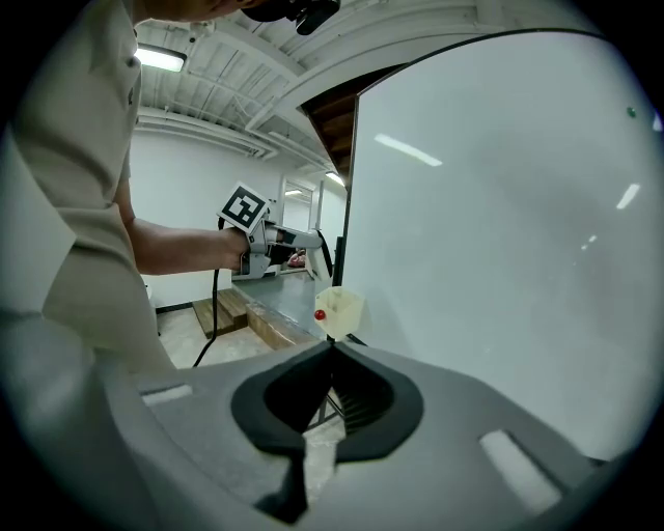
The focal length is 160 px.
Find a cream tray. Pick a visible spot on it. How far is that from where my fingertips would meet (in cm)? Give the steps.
Where the fingertips would meet: pixel (323, 338), depth ≈ 10.7 cm
Cream tray: pixel (342, 310), depth ≈ 39.7 cm
Forward = object depth − fingertip depth = 39.7 − 10.7 = 29.0 cm
Right of the fingertips ≈ 3.3 cm
Down from the fingertips ≈ 6.6 cm
Straight-line distance = √(forward² + right² + down²) = √(29.0² + 3.3² + 6.6²) = 29.9 cm
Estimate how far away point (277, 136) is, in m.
1.84
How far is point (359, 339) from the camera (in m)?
0.46
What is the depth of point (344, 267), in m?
0.52
